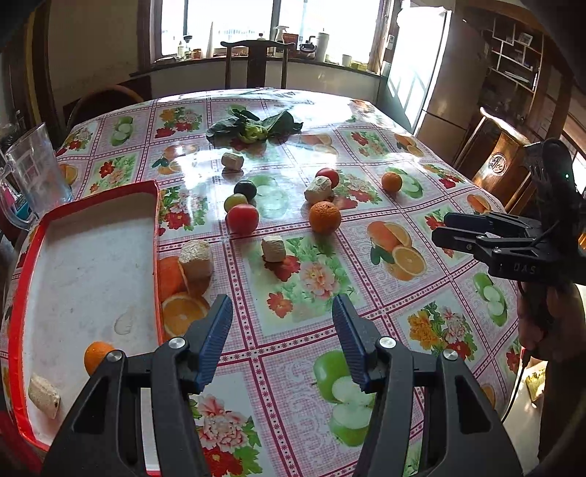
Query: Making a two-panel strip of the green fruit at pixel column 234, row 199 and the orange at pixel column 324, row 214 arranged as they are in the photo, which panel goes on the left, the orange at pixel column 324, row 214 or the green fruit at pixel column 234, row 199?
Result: The green fruit.
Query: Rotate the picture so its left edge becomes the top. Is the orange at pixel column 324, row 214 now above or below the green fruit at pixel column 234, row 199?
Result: Below.
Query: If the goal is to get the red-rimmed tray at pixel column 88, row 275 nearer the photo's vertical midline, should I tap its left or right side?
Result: Left.
